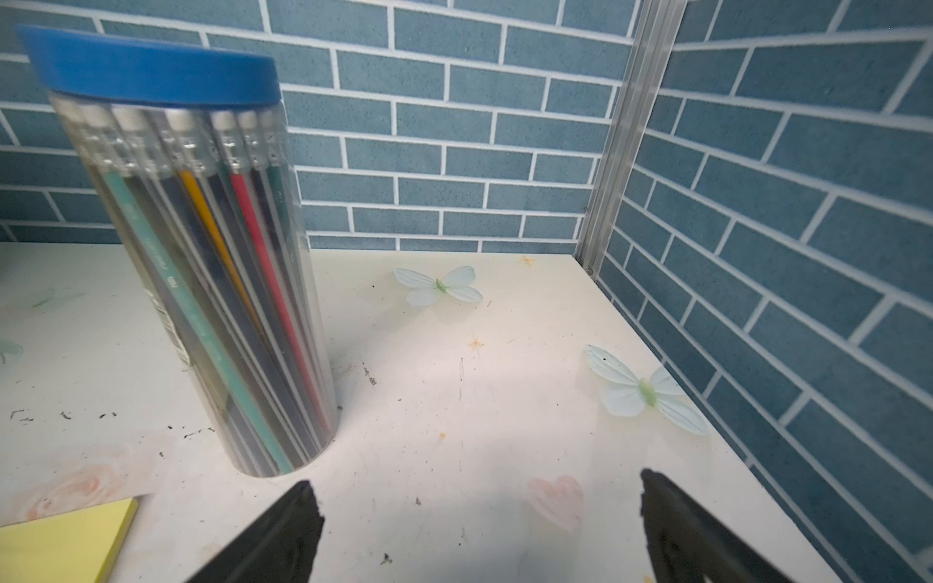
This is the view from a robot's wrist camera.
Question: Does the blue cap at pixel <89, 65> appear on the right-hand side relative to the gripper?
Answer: No.

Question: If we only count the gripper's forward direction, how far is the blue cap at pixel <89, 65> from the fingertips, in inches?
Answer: 2.1

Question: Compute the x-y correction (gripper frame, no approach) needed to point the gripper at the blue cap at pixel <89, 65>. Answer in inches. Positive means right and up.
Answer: [-4.5, 4.0]

